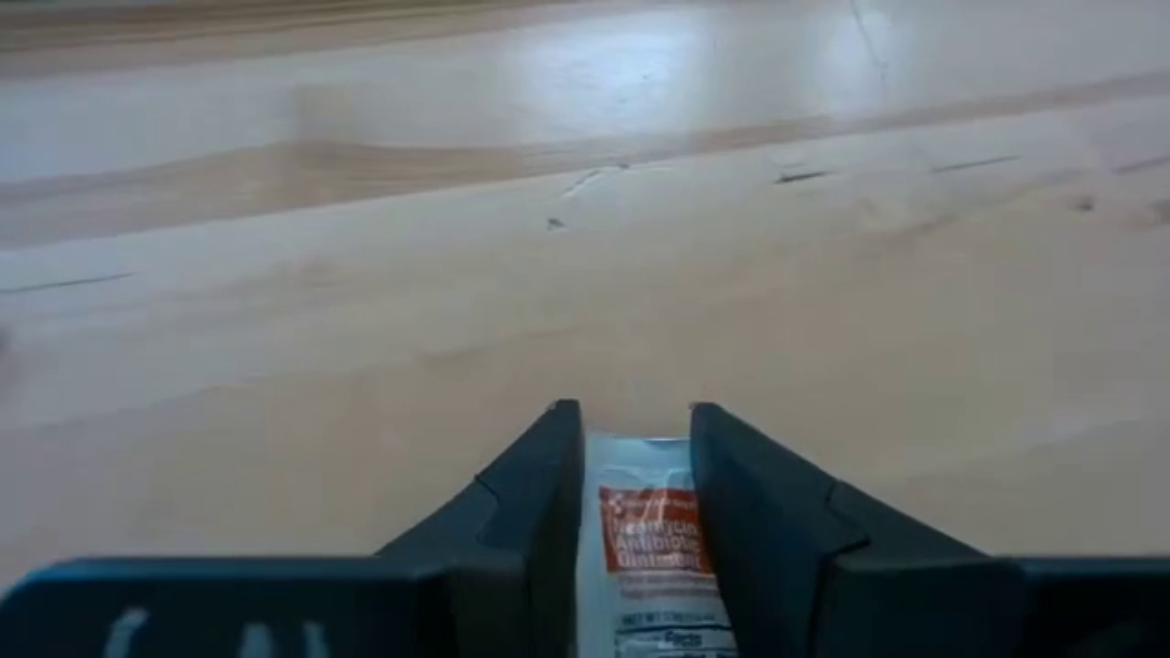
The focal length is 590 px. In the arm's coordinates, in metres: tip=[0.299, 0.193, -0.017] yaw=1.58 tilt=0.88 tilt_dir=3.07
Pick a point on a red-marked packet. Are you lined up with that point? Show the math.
Red-marked packet: pixel (651, 613)
Going straight down, the gripper lands at: (644, 438)
Error right in the image: about -0.002 m
Error up in the image: about -0.031 m
Image right, in the arm's axes = (cos(yaw), sin(yaw)) = (cos(1.58), sin(1.58)) = (-0.009, 1.000)
Image up, in the arm's axes = (-sin(yaw), cos(yaw)) = (-1.000, -0.009)
Move = error right * image right + error up * image up = -0.002 * (-0.009, 1.000) + (-0.031) * (-1.000, -0.009) = (0.031, -0.002) m
Target = tip + move = (0.299, 0.193) + (0.031, -0.002) = (0.330, 0.191) m
Length of the move = sqrt(0.031^2 + (-0.002)^2) = 0.031 m
Lined up (within 0.02 m)? 0.031 >= 0.02, so no
